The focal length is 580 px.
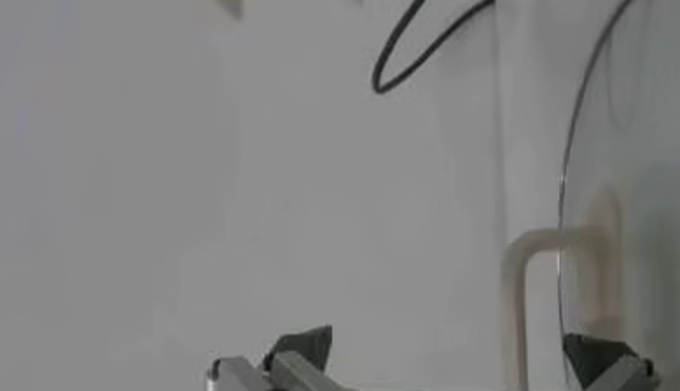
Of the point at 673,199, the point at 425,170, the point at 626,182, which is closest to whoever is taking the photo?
the point at 673,199

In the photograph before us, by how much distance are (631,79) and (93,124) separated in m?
0.502

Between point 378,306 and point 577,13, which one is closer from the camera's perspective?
point 577,13

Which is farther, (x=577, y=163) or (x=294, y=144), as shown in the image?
(x=294, y=144)

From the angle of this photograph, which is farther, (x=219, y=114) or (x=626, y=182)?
(x=219, y=114)

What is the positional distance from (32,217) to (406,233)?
0.363 metres

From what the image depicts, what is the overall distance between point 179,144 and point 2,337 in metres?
0.256

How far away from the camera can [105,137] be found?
0.587m

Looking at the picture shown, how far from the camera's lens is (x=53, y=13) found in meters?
0.588

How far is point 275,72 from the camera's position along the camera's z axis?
22.50 inches

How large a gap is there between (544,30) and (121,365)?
1.625 feet

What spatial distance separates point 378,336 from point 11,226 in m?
0.372

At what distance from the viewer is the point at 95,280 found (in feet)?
1.945

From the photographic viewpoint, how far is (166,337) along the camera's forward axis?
585 millimetres

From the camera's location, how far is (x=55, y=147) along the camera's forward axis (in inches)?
23.38

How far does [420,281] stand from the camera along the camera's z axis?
55.5 cm

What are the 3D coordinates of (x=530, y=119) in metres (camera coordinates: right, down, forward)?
(0.141, -0.056, 0.410)

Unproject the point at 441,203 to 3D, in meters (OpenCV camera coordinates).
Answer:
(0.100, 0.008, 0.552)

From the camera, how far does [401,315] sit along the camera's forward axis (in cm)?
55.8

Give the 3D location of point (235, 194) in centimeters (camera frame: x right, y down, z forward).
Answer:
(-9.9, -0.1, 57.7)

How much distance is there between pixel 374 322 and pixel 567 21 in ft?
1.119

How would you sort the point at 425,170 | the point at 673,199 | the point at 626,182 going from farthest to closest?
1. the point at 425,170
2. the point at 626,182
3. the point at 673,199

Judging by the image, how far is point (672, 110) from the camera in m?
0.206
